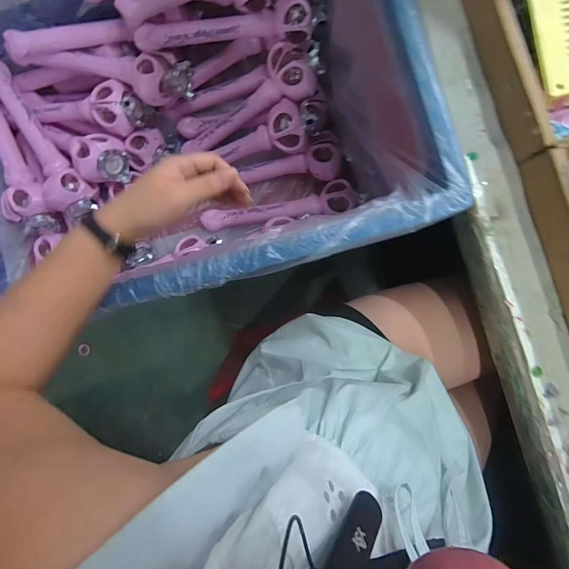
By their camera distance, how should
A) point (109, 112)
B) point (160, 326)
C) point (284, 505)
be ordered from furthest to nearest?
point (160, 326)
point (109, 112)
point (284, 505)

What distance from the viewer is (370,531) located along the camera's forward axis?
0.18 meters

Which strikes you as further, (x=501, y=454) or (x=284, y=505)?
(x=501, y=454)

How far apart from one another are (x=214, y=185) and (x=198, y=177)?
0.02 m

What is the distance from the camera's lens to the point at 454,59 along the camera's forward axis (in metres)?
0.34

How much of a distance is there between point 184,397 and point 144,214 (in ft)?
3.11

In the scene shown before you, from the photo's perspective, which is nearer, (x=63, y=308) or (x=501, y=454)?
(x=63, y=308)

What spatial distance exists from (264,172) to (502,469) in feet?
2.16

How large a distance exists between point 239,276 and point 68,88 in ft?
2.54

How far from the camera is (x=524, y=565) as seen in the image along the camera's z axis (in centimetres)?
47.8

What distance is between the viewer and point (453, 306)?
0.45 meters

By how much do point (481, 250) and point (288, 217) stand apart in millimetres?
407

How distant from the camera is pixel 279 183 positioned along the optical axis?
2.405 feet

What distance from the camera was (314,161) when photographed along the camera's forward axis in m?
0.68

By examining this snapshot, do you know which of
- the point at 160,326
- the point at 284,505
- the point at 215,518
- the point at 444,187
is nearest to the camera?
the point at 215,518

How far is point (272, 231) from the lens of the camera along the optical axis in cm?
37.7

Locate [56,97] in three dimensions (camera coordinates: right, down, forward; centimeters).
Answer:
(-53.5, -44.2, 76.3)

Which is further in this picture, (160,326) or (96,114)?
(160,326)

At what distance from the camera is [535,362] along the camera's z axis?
356 mm

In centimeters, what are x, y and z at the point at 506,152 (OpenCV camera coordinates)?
(24.2, -14.5, 34.5)

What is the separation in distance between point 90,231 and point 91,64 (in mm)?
581

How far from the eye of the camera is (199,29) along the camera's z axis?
0.60 m

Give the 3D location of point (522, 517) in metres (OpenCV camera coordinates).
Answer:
(0.334, 0.322, 0.492)
